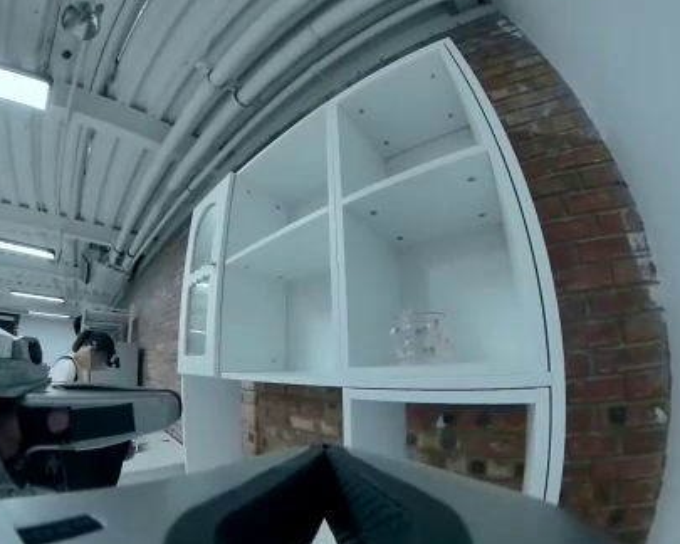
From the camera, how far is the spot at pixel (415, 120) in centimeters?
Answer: ~62.7 cm
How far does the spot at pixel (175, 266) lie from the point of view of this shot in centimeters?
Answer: ~203.1 cm
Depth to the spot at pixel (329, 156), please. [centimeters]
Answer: ~53.6 cm
